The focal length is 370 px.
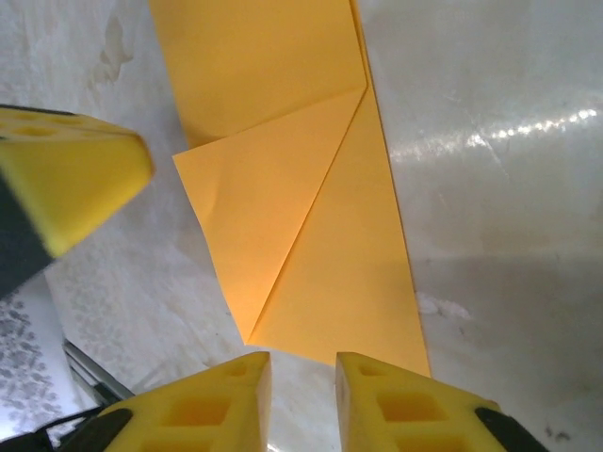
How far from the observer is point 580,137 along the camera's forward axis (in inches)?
2.84

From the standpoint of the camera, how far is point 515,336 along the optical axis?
9.1cm

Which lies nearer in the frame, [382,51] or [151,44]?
[382,51]

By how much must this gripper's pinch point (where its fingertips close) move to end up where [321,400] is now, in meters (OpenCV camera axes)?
(0.008, 0.037, 0.063)

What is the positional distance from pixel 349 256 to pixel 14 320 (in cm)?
73.2

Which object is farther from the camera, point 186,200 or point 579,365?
point 186,200

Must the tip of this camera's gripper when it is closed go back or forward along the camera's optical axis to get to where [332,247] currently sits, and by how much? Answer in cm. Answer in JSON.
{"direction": "forward", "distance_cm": 3.5}

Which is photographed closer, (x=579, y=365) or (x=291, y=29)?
(x=579, y=365)

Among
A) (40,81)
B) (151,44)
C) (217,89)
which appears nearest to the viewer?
(217,89)

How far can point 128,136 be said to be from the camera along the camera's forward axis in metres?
0.117

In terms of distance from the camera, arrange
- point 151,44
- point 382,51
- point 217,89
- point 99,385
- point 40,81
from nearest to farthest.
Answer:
point 382,51
point 217,89
point 151,44
point 40,81
point 99,385

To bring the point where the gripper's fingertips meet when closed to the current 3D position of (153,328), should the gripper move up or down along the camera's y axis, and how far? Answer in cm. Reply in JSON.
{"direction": "down", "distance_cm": 4.1}

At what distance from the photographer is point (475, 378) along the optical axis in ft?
0.336

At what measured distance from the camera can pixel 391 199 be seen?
0.106 meters

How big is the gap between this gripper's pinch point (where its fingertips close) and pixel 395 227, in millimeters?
47

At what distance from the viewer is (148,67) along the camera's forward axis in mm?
185

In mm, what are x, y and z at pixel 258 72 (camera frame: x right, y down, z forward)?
(-15, -55, 130)

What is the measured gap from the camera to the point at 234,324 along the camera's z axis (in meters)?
0.193

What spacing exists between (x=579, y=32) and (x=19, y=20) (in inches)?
16.47

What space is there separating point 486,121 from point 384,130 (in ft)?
0.088

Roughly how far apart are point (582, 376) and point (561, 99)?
0.061 metres

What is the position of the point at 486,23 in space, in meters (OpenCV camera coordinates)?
(0.039, -0.044, 0.078)

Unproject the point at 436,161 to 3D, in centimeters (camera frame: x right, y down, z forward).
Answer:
(3.4, -1.7, 9.4)

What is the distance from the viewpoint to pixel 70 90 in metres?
0.278

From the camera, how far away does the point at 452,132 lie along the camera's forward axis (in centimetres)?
8.9

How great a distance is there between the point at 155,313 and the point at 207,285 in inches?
3.77

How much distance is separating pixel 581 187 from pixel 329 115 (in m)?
0.068
